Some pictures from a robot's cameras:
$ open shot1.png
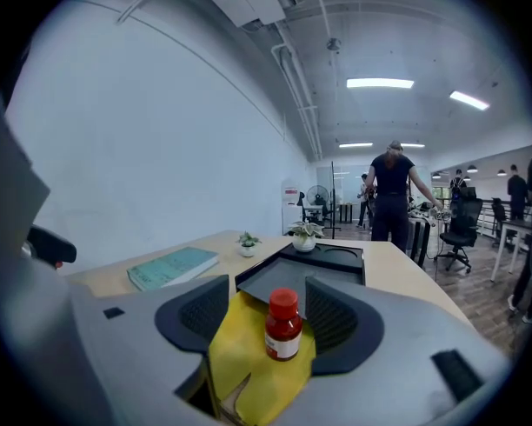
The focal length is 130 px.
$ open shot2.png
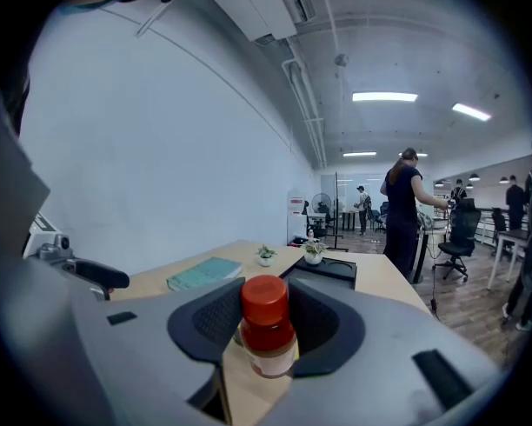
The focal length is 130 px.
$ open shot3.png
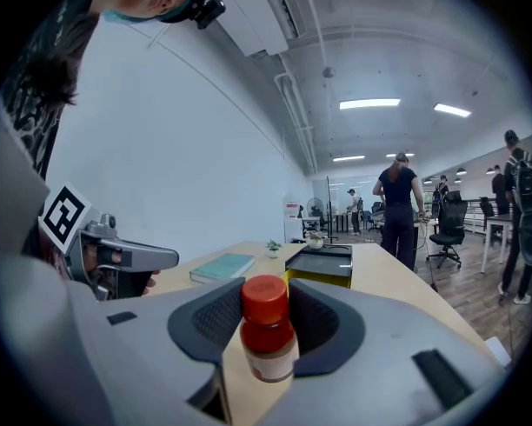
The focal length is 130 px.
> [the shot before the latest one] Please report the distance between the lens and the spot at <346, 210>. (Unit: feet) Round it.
I'd say 15 ft.
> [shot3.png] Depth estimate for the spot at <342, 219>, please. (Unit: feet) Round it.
The depth is 16 ft.
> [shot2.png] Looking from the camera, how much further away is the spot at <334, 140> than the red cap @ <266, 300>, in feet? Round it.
That's about 15 ft.
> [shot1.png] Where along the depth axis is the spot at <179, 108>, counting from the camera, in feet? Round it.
The depth is 2 ft.
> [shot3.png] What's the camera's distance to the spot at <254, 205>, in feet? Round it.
5 ft.
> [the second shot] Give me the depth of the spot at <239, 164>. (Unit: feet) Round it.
4 ft or so.
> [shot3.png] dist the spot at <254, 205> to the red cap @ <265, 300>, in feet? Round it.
roughly 5 ft
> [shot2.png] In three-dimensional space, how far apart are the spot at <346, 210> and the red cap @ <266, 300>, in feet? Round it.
18 ft
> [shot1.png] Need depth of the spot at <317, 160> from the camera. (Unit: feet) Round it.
16 ft from the camera.
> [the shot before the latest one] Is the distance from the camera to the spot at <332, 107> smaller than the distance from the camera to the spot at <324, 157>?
Yes
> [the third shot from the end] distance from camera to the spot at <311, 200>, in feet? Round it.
I'd estimate 17 ft.
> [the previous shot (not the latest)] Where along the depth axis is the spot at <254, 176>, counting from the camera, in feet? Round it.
Somewhere near 4 ft.
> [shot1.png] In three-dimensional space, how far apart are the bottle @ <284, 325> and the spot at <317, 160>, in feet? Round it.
About 19 ft.
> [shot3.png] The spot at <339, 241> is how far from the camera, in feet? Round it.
12 ft, roughly.
